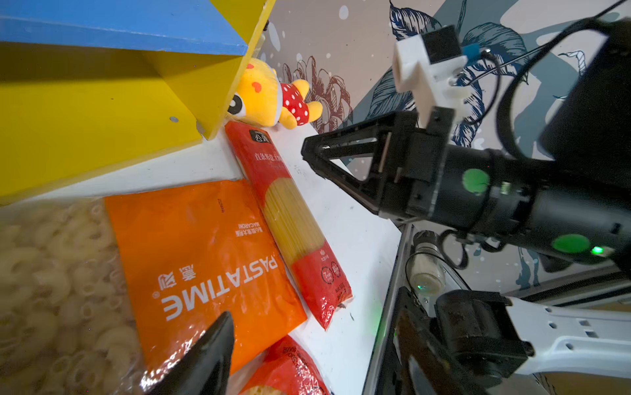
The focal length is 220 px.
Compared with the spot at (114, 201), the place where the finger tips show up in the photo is lower.
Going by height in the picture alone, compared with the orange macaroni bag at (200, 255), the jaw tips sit lower.
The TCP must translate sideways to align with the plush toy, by 7 cm left.
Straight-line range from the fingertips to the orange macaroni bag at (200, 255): 15 cm.
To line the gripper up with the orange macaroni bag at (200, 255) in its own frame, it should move 10 cm left and 5 cm down.
